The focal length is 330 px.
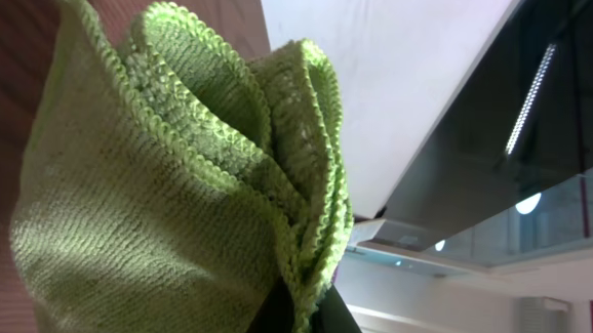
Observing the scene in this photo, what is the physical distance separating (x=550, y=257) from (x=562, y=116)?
148.1 centimetres

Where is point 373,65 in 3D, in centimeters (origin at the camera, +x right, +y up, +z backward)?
(15.0, 19.6, -64.7)

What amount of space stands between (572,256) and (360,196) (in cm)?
125.3

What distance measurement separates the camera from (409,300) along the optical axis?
9.732 ft

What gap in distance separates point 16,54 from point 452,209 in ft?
4.873

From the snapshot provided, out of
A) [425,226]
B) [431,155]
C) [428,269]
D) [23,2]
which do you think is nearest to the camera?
[23,2]

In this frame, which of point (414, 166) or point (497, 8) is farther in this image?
point (414, 166)

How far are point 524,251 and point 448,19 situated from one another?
6.528ft

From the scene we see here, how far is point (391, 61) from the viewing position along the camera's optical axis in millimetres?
633

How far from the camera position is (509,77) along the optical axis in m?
0.653

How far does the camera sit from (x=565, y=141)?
83.3cm

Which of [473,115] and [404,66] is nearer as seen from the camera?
[404,66]

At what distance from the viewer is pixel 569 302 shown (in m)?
2.530

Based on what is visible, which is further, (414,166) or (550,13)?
(414,166)

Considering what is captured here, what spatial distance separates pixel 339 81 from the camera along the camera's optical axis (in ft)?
2.329

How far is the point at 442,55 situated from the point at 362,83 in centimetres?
16.6

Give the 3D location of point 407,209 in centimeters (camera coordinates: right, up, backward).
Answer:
(50.1, -19.4, -149.3)

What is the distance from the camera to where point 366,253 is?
108.48 inches

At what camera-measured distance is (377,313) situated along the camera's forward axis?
3012 millimetres

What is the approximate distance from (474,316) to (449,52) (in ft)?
9.666

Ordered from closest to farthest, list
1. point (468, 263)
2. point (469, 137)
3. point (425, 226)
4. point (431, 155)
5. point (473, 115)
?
point (473, 115) < point (469, 137) < point (431, 155) < point (425, 226) < point (468, 263)

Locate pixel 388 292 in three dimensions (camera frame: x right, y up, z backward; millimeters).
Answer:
(844, -1161, -3028)

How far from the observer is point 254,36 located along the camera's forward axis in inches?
20.09
